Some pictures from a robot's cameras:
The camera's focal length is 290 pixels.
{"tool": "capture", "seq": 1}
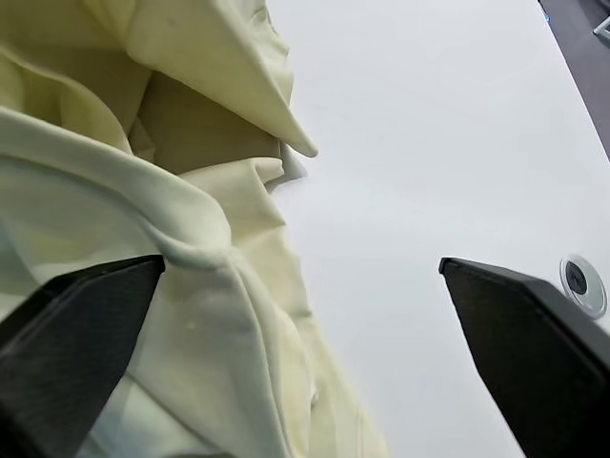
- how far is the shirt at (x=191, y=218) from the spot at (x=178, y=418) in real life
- around 7.4cm
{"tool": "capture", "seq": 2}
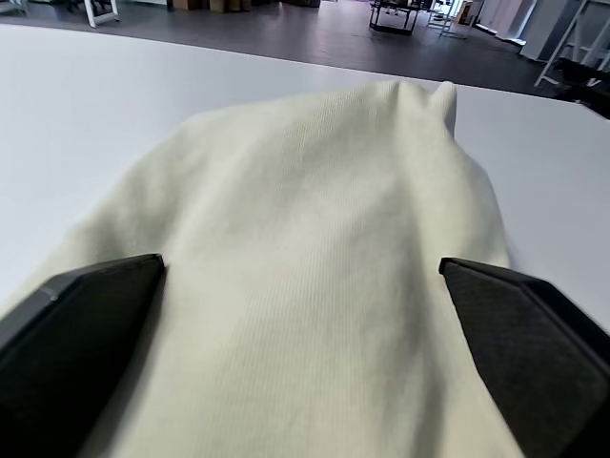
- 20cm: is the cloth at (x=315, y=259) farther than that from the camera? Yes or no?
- no
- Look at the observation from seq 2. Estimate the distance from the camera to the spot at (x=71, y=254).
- around 9.3cm
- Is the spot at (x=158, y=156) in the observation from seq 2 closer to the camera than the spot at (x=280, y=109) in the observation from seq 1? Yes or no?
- yes
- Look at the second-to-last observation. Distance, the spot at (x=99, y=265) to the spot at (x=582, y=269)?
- around 37.7cm
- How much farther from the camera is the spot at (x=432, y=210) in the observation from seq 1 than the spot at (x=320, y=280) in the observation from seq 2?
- 14.0cm
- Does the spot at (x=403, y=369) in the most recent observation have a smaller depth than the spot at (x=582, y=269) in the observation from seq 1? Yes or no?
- yes
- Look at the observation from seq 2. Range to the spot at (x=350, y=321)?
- around 8.1cm
